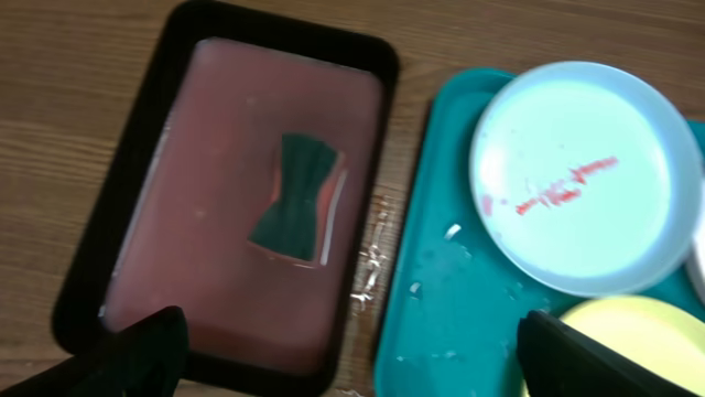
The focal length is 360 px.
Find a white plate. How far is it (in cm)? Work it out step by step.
Location: (586, 174)
Edge pixels: (585, 62), (585, 296)
Size in pixels = 296 - 62 = 234 px
Actual size ≈ 18.6 cm
Distance from the camera = focal length · actual size / size in pixels = 360 · 18.6 / 234 = 28.6 cm
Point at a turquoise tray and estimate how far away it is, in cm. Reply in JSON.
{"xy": [464, 296], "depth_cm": 28.1}
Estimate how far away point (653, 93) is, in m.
0.285
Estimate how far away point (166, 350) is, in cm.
8.5
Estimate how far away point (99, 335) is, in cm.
25.4
